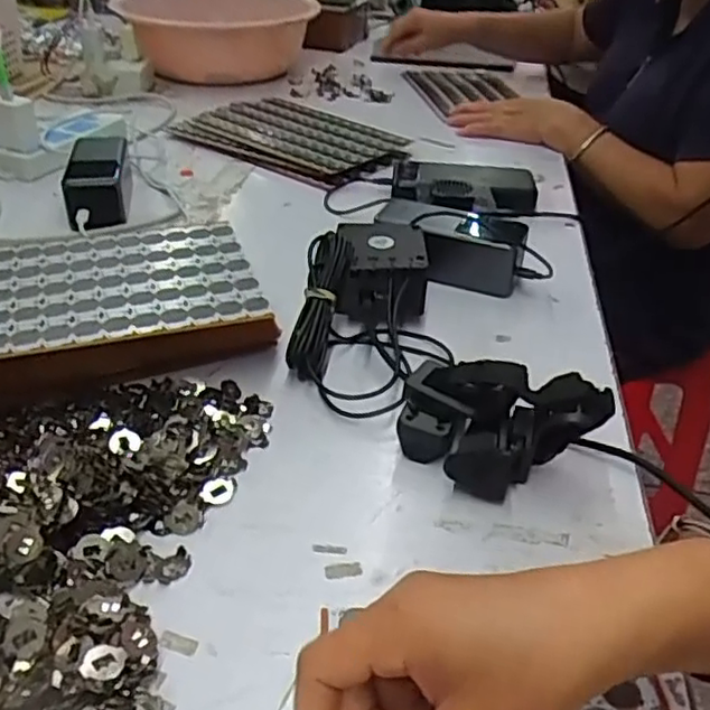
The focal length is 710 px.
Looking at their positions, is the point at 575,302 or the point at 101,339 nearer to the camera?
the point at 101,339

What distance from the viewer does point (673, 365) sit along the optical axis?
1052 mm

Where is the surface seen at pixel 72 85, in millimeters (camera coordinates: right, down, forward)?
(-426, -406, 1074)

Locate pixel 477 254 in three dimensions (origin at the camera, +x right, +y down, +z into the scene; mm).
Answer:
(104, -85, 606)

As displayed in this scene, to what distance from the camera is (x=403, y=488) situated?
1.424ft

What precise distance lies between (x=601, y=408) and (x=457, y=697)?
0.618 feet

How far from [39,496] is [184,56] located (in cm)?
92.5

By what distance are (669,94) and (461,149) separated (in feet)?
0.822

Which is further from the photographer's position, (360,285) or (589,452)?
(360,285)

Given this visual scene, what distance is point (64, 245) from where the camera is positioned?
0.546 m

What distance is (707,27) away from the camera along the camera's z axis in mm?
791

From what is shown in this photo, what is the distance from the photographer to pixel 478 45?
3.935ft

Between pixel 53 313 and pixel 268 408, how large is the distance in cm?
15.4

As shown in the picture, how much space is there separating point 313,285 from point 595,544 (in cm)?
25.8

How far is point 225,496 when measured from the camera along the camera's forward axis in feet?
1.378

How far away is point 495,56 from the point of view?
1.216m

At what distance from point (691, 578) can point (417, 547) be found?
6.02 inches

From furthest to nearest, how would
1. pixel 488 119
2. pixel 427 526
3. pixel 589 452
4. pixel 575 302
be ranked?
pixel 488 119 > pixel 575 302 > pixel 589 452 > pixel 427 526

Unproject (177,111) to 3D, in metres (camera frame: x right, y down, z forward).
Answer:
(-0.254, -0.348, 1.018)

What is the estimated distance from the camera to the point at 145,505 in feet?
1.294

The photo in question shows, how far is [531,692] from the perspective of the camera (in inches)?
10.54

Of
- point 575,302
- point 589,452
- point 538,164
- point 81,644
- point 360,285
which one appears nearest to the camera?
point 81,644
